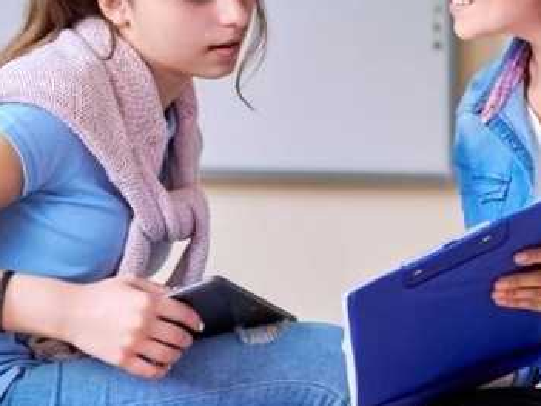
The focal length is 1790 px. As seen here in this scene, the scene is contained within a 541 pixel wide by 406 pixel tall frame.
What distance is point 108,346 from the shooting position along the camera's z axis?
1.57 meters

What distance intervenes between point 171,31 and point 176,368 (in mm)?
341

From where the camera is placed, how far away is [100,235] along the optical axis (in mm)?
1705

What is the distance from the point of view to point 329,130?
10.5 feet

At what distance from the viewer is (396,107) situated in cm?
324

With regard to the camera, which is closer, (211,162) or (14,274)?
(14,274)

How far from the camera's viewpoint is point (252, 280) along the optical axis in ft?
10.3

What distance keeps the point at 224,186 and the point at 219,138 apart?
83 mm

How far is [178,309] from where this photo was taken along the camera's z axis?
1572mm

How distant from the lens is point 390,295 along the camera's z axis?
1.45 metres

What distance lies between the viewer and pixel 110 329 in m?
1.56

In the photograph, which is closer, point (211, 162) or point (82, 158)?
point (82, 158)

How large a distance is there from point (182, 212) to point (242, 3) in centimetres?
22

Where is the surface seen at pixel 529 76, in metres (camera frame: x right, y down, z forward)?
(0.27, -0.13, 1.87)

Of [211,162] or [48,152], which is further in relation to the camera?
[211,162]

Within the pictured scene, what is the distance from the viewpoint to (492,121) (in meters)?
1.83

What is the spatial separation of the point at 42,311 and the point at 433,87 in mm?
1788

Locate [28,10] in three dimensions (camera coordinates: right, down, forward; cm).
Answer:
(-25, -20, 187)

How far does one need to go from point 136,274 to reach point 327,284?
1520 mm

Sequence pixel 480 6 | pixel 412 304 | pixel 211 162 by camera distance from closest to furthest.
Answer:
pixel 412 304, pixel 480 6, pixel 211 162

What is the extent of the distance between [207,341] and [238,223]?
1.45 meters

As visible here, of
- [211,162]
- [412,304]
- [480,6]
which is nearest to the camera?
[412,304]

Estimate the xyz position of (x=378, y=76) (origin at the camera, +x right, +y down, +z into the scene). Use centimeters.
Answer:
(20, -23, 323)
